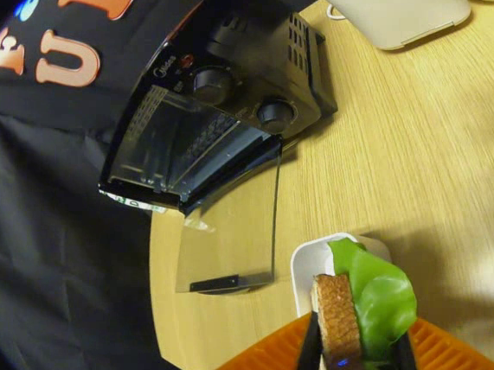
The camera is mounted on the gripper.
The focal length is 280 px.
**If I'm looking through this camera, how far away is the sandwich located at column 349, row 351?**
9 cm

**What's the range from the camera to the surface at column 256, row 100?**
26 cm

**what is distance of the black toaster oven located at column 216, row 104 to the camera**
24 cm

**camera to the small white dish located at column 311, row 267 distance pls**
22 cm

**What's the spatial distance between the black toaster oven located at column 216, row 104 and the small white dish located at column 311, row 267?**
18 cm

